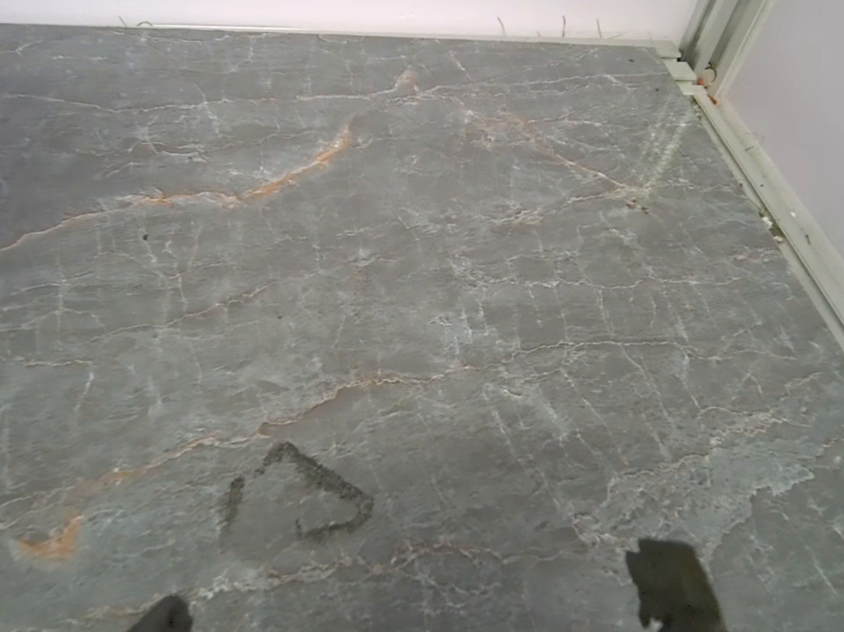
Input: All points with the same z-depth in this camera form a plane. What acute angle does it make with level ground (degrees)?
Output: 38 degrees.
